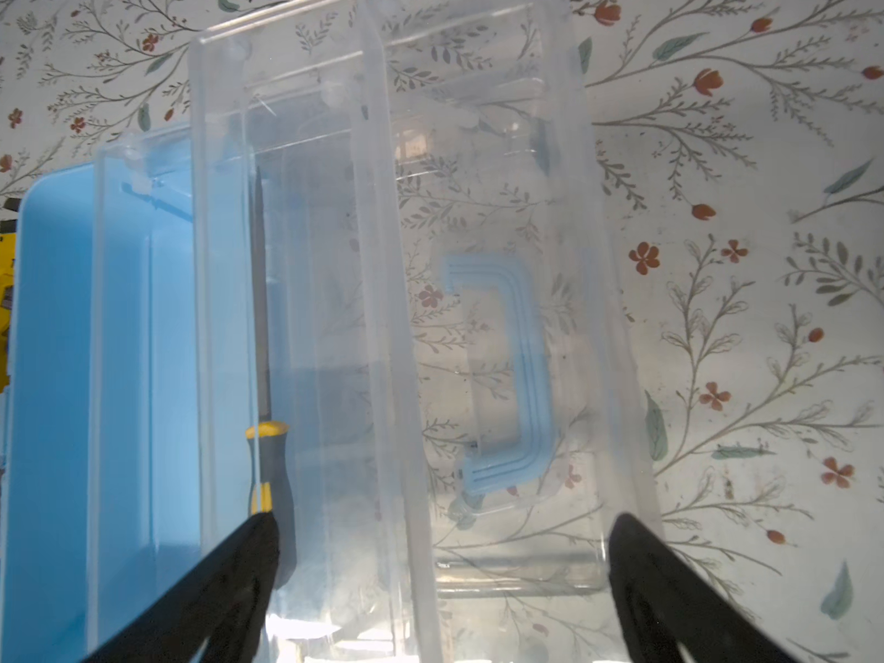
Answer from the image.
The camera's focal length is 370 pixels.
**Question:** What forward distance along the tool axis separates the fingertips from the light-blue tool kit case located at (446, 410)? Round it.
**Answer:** Approx. 12 cm.

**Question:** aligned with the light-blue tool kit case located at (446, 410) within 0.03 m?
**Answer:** No.

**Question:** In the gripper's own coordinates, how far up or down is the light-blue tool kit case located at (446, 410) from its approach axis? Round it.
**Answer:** 6 cm down.

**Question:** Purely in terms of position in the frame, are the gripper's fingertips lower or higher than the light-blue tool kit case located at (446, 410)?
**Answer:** Lower.

